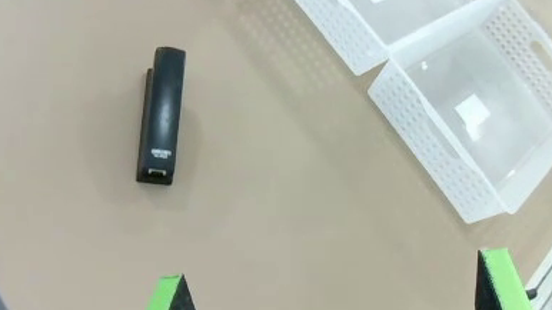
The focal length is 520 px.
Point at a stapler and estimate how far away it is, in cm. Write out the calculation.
Pixel: (162, 115)
Edges: (154, 183), (168, 47)
Span in the image = √((168 - 154)² + (183 - 47)²) = 137 px
Physical span ≈ 12.1 cm
Distance from the camera = focal length × physical span / span in the image = 520 × 12.1 / 137 = 45.9 cm
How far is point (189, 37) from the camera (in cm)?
54.1
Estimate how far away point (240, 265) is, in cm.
45.2
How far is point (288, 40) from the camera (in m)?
0.585
